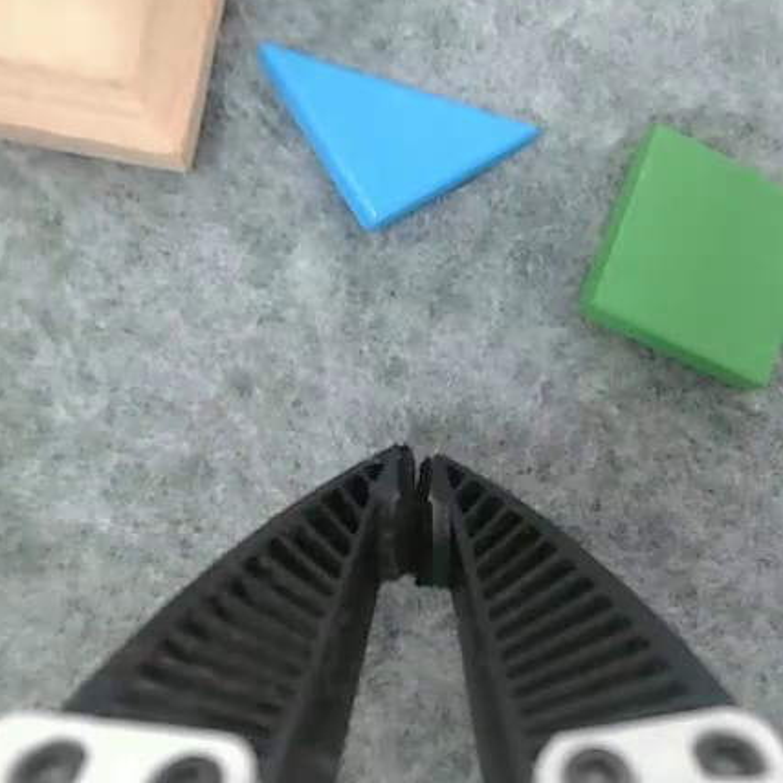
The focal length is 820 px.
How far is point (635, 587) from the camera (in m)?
0.144
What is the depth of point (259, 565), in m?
0.101
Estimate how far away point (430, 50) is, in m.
0.148
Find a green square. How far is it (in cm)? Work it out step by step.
Location: (705, 253)
Opposite edges: (668, 353), (741, 165)
Apparent span = √((741 − 668)² + (353 − 165)²) = 202 px
True span ≈ 3.6 cm
Depth = focal length × true span ÷ apparent span = 820 × 3.6 ÷ 202 = 14.6 cm
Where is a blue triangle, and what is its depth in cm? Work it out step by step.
Location: (389, 142)
Opposite edges: (358, 220), (401, 84)
Apparent span = √((401 − 358)² + (220 − 84)²) = 143 px
True span ≈ 2.4 cm
Depth = focal length × true span ÷ apparent span = 820 × 2.4 ÷ 143 = 13.8 cm
